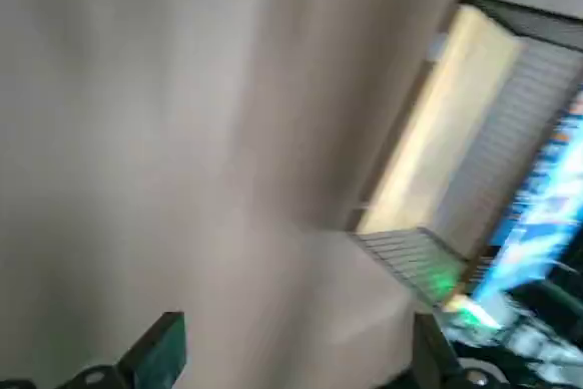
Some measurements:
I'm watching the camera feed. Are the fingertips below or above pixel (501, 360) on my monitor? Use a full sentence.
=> The fingertips appear above pixel (501, 360) in the photo.
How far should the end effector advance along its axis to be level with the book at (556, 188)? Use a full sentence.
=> Looking down the gripper's axis, the fingertips are behind the book at (556, 188) by 22.9 cm.
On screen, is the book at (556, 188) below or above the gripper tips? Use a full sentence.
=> The book at (556, 188) appears above the gripper tips in the shot.
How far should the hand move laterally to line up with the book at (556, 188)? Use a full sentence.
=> Measured sideways from the fingers, the position of the book at (556, 188) is 23.2 cm right.
